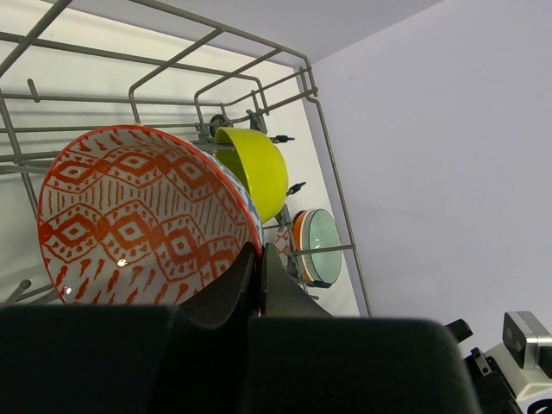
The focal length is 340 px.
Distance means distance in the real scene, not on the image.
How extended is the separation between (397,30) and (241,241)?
0.641 m

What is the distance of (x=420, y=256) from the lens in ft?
2.323

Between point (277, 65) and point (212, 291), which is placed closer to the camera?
point (212, 291)

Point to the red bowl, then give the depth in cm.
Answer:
(138, 216), 18.8 cm

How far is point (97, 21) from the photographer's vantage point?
0.352 m

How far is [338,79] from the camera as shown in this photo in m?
0.718

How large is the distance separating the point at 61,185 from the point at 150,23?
0.319 meters

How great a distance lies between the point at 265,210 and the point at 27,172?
19.4 cm

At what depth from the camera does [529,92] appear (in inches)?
22.03

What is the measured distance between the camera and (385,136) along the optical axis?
27.33 inches

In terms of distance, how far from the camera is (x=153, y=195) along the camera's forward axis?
0.185 m

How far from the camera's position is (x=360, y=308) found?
778 mm

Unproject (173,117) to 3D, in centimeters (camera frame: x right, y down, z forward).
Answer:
(-12.5, -11.3, 41.5)

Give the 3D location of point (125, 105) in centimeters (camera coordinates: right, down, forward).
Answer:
(-16.1, -11.2, 36.2)

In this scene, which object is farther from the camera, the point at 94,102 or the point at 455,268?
the point at 455,268

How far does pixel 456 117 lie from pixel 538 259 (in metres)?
0.295

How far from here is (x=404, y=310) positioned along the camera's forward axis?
0.751 m

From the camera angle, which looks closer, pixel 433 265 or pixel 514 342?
pixel 514 342
